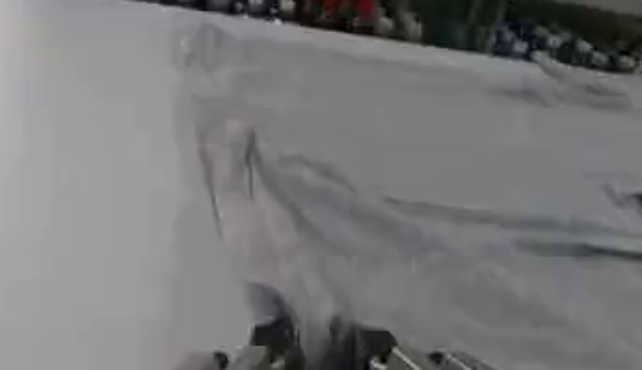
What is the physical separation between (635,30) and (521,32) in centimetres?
40.3

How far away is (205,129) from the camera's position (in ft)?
1.132

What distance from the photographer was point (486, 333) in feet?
0.799

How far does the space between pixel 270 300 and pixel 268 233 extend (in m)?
0.042

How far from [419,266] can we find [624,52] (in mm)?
1524

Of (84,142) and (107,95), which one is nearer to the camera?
(84,142)

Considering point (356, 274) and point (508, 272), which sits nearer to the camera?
point (356, 274)

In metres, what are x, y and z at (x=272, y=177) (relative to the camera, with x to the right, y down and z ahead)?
(-0.025, -0.004, 0.315)

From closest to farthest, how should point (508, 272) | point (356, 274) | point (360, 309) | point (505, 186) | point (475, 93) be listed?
point (360, 309)
point (356, 274)
point (508, 272)
point (505, 186)
point (475, 93)

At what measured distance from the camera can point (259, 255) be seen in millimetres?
260

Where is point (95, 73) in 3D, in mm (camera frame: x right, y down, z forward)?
(-140, -69, 373)

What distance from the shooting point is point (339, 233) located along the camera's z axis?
288mm

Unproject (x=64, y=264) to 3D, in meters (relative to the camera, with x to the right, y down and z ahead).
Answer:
(-0.100, 0.031, 0.234)

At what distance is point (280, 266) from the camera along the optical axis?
0.255m

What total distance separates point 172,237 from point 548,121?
32.7 centimetres

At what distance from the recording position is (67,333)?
0.208 metres

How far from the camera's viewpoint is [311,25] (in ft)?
4.252

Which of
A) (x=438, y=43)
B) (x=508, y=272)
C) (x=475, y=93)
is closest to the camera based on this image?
(x=508, y=272)

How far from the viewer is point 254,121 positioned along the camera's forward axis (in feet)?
1.192

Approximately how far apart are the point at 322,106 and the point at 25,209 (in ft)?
0.681

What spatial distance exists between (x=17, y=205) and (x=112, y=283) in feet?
0.205

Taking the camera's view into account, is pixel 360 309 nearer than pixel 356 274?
Yes

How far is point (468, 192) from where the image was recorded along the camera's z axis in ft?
1.168
